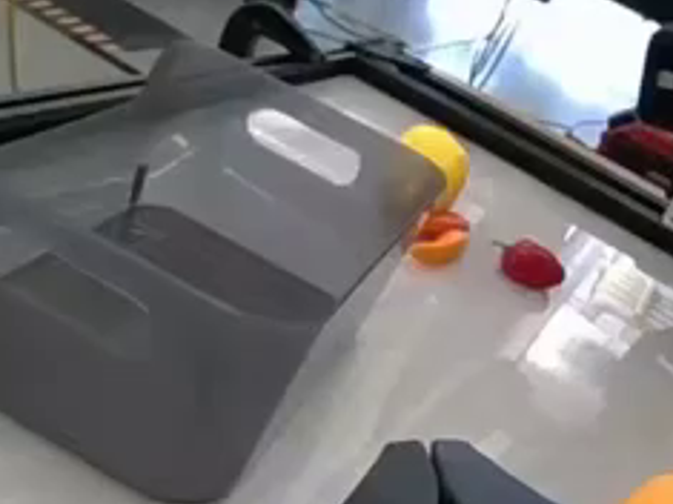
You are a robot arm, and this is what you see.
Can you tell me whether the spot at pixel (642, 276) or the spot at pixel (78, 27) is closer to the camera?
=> the spot at pixel (642, 276)
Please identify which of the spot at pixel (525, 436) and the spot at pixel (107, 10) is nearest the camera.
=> the spot at pixel (525, 436)
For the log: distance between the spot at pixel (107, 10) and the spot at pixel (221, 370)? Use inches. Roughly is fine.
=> ~139 inches
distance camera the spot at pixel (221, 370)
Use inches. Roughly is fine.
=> ~10 inches
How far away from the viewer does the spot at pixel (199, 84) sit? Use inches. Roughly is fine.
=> ~17 inches
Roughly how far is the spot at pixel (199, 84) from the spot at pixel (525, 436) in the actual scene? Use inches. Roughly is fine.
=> ~9 inches
